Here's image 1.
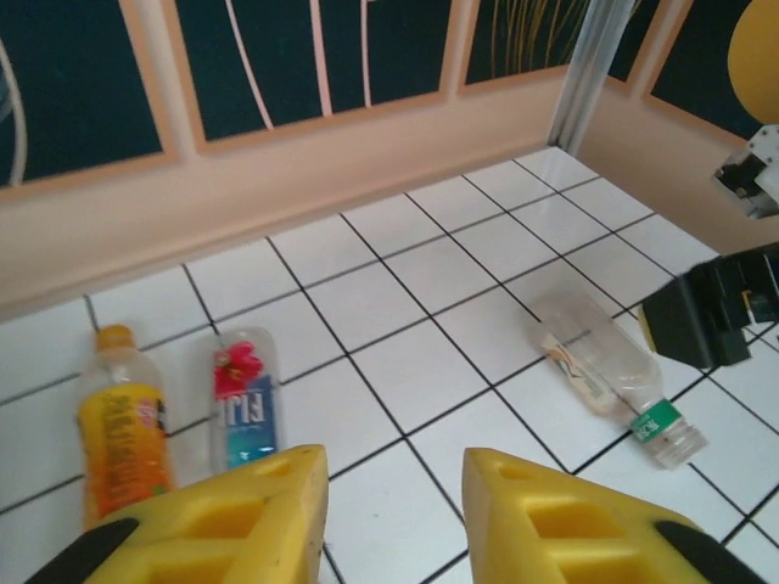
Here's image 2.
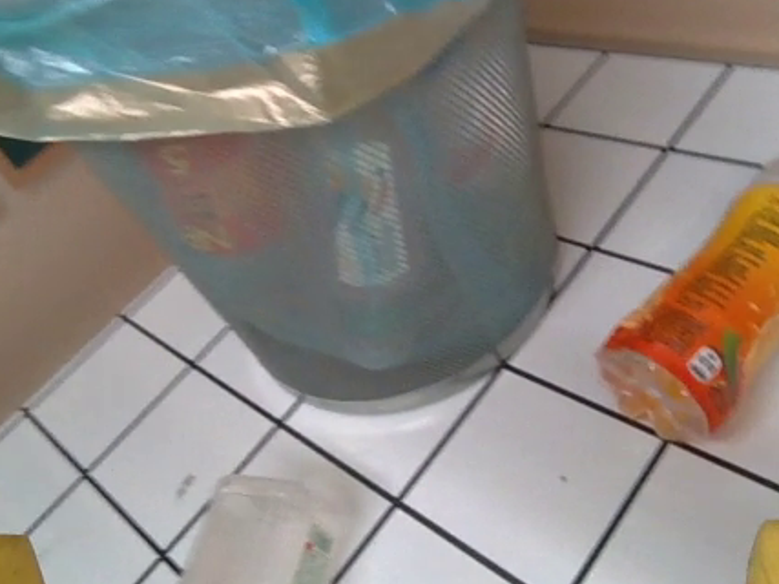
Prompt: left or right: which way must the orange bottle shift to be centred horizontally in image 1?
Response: Right.

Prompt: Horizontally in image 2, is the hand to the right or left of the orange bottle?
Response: Left.

